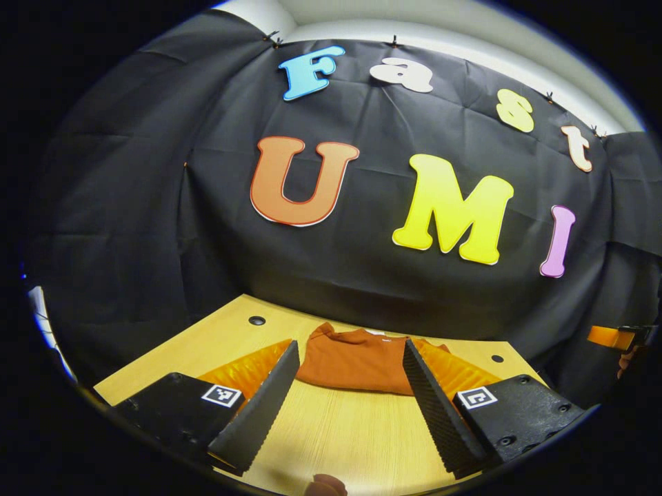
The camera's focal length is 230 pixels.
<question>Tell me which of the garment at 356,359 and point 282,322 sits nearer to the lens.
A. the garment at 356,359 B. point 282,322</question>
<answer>A</answer>
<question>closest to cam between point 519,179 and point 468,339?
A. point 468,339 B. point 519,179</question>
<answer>B</answer>
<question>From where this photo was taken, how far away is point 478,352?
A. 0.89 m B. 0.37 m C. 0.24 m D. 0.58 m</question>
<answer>D</answer>
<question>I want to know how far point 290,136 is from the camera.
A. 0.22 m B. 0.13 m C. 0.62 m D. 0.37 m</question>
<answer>C</answer>
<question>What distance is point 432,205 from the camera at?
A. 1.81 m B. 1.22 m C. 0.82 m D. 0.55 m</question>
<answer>D</answer>
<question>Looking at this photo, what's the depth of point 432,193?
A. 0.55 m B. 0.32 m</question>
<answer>A</answer>
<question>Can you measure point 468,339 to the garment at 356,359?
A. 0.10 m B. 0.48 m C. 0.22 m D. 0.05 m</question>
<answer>B</answer>
